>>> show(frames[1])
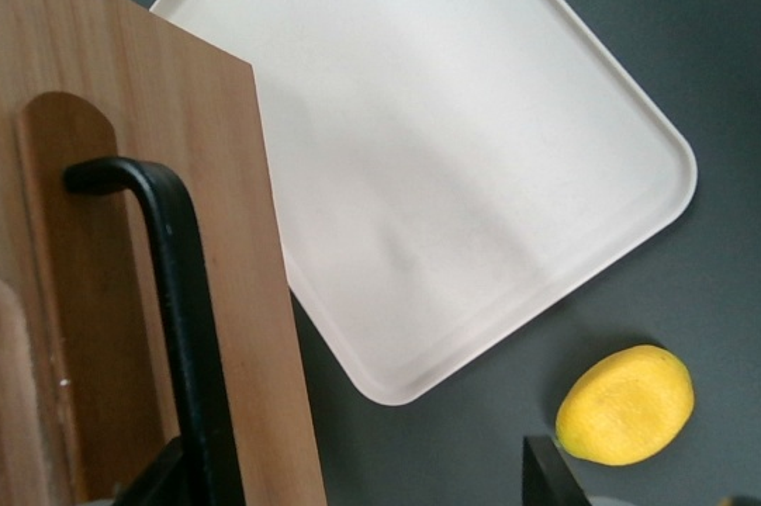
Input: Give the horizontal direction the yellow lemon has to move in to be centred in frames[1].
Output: left
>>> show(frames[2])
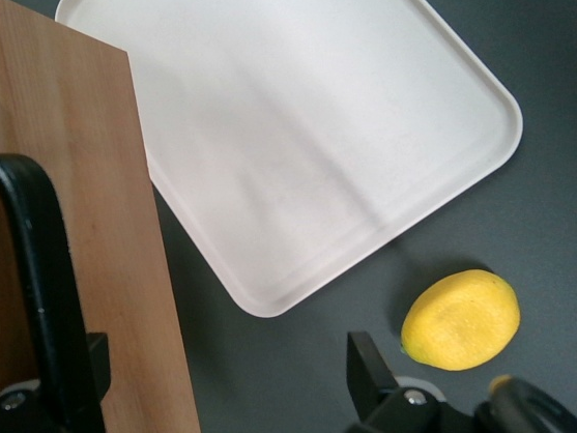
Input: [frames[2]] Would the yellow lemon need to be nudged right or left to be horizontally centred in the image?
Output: left
